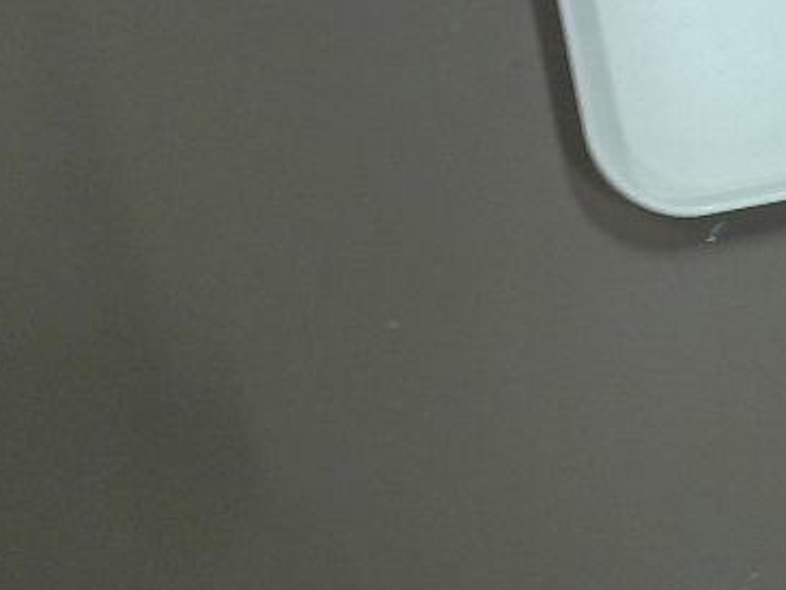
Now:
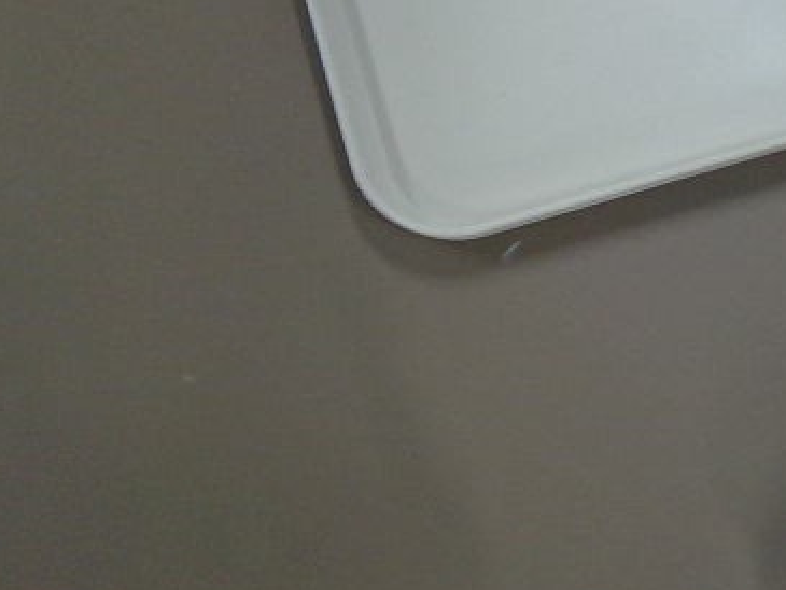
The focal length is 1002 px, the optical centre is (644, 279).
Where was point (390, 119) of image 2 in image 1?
[610, 81]
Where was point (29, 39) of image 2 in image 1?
out of view
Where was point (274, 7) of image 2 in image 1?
out of view
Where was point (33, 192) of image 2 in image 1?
[242, 107]
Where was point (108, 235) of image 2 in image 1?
[323, 164]
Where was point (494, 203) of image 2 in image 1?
[705, 181]
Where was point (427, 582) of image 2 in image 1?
[629, 539]
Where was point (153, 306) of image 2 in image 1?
[371, 244]
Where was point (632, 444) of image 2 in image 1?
out of view
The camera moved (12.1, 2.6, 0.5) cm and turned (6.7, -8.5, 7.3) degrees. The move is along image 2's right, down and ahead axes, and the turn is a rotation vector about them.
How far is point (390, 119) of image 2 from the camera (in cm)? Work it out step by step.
Match in image 1: (610, 81)
Lens distortion: small
Without the rotation = (610, 81) rotated by (-6.7, 8.5, -7.3) degrees = (741, 196)
Disparity in x = 741 − 390 = 351 px
Pixels from centre = 741 − 644 = 97 px
Depth = (focal length × move right − pixels from centre × move ahead) / disparity = (1002 × 12.1 − 97 × 0.5) / 351 = (12124.2 − 48.5) / 351 = 12075.7 / 351 = 34.4 cm
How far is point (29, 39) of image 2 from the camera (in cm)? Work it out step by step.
Match in image 1: out of view, so can't triangulate
Estimated depth ≈ 34.9 cm
